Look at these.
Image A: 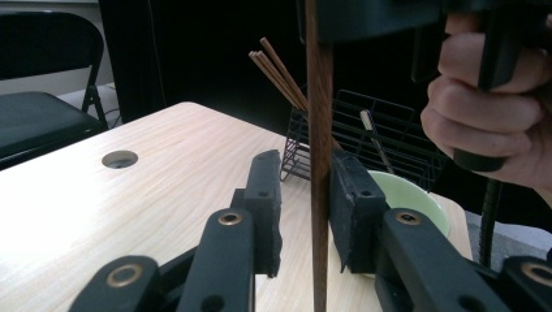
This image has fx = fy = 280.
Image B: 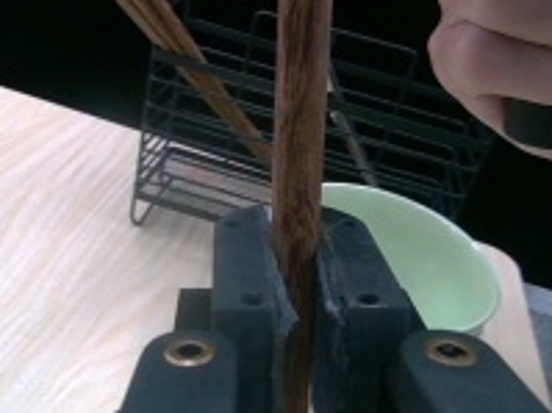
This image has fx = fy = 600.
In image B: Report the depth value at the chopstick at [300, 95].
I'd say 87 millimeters.
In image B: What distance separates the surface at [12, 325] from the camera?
It's about 312 millimeters away.
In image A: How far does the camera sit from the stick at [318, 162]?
Its depth is about 91 millimeters.
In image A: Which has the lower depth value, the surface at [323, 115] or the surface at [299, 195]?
It's the surface at [323, 115].
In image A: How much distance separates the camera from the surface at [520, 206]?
About 1295 millimeters from the camera.
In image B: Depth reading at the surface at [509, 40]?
162 millimeters.
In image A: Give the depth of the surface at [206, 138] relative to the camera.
Depth: 528 millimeters.
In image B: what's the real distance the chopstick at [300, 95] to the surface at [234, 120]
Around 313 millimeters.
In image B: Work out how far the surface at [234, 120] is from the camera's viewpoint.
It's about 395 millimeters away.
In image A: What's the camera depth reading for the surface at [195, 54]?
That's 1365 millimeters.
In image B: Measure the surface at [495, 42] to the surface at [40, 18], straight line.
~1215 millimeters
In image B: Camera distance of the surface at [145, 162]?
Depth: 403 millimeters.
